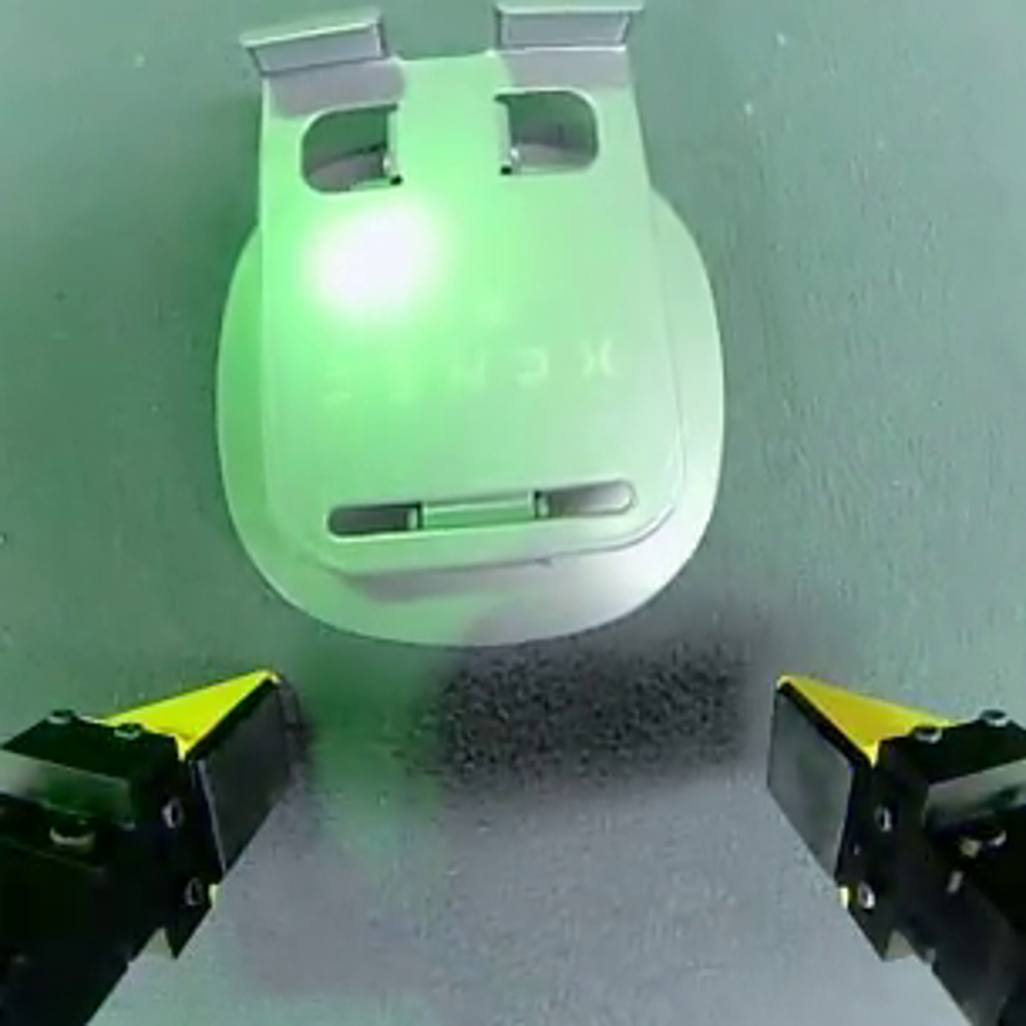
Q1. Find the true width of the silver metal phone stand.
1: 15.9 cm
2: 8.3 cm
A1. 2

Q2. For this image, determine the depth of the silver metal phone stand.
1: 20.9 cm
2: 45.9 cm
3: 100.5 cm
4: 9.5 cm
A2. 4

